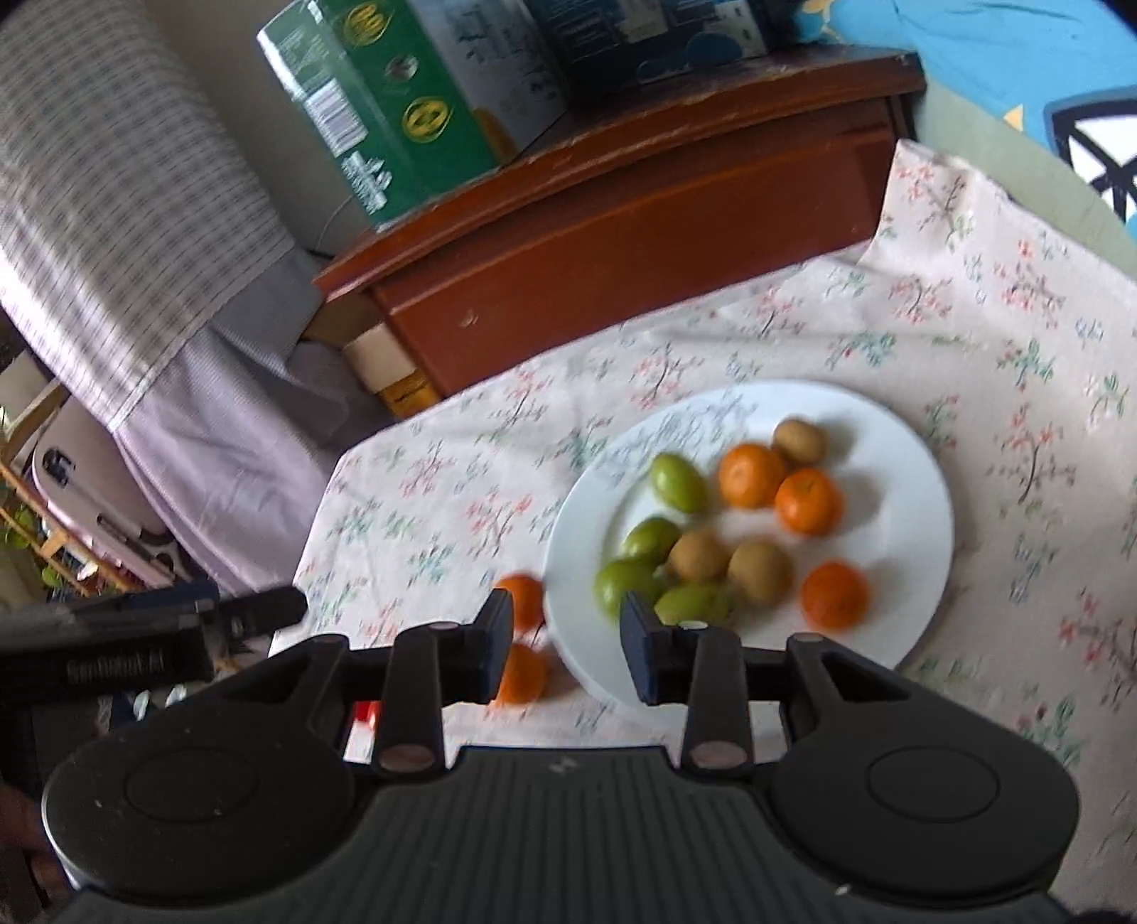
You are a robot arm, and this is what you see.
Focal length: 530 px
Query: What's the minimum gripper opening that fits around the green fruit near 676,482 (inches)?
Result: 0.9 in, roughly.
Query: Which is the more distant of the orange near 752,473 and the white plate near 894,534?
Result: It's the orange.
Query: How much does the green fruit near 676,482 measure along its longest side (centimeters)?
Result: I make the green fruit near 676,482 about 3.7 cm.
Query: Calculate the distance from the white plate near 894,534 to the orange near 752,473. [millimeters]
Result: Best guess: 75 mm.
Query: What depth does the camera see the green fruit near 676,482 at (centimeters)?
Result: Close to 26.5 cm.
